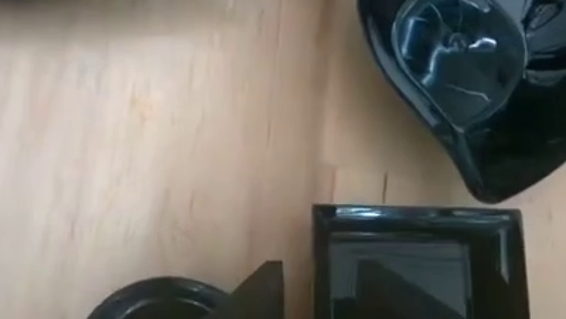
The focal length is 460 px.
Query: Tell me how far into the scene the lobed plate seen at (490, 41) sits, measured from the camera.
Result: 0.132 meters.
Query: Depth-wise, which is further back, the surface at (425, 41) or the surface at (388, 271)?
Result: The surface at (425, 41).
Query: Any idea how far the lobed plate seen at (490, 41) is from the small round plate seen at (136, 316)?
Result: 0.120 meters.
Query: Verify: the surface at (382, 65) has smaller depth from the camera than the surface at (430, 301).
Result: Nope.
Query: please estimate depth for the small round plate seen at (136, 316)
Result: 0.105 meters.
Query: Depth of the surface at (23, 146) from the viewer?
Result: 0.117 meters.
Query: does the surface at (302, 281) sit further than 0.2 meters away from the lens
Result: Nope.
